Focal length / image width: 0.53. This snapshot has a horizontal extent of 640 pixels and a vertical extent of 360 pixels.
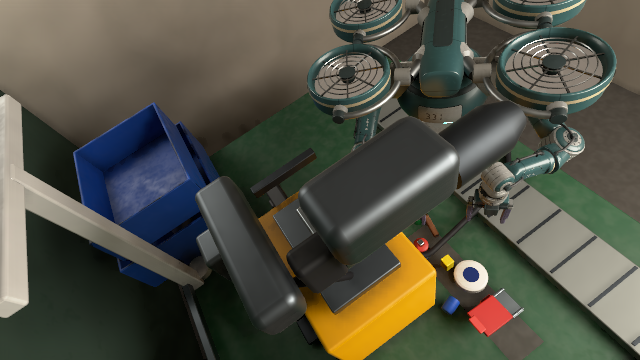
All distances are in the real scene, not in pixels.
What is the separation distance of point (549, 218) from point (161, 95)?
2.319 m

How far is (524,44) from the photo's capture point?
2.931 ft

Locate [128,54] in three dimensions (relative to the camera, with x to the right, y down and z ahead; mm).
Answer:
(-1156, -757, 2103)

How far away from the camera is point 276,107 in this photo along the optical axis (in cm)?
296.1

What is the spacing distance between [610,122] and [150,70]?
293.2 centimetres

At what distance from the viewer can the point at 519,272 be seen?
1.199 meters

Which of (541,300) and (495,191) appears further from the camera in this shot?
(541,300)

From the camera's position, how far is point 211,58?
2.388 metres

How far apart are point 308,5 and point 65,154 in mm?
1865

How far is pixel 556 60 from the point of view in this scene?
816mm

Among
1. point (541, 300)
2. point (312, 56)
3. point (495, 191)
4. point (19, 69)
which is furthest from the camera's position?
point (312, 56)

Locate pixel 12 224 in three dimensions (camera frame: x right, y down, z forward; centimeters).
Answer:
(-63.6, 9.2, 72.0)

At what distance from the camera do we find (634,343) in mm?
986

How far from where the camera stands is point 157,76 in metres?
2.277

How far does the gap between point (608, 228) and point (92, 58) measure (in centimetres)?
260.1

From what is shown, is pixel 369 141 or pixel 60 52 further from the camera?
pixel 60 52

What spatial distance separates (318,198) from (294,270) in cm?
14.9

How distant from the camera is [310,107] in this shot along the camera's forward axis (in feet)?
6.217

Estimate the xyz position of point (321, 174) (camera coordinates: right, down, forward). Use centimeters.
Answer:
(0.3, -0.9, 58.3)

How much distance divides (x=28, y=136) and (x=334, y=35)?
2126mm

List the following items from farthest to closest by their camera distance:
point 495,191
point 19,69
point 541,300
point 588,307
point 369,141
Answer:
point 19,69, point 541,300, point 588,307, point 495,191, point 369,141

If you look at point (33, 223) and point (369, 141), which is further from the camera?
point (33, 223)

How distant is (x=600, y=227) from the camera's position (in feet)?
3.963
